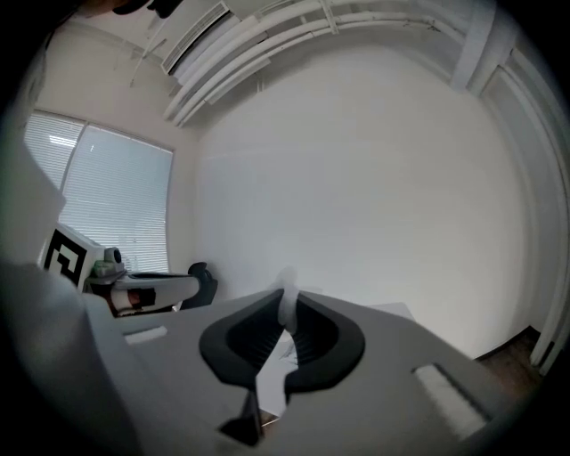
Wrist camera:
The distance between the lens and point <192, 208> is 130.0 cm.
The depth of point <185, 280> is 13.9 cm.
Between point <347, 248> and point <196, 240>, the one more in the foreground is point <347, 248>.
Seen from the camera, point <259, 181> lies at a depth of 88.4 cm.
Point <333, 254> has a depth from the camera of 66.6 cm.
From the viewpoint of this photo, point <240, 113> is 103.7 cm away.
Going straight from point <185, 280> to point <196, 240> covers 138.1 cm.
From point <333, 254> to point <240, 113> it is 147.0 cm.
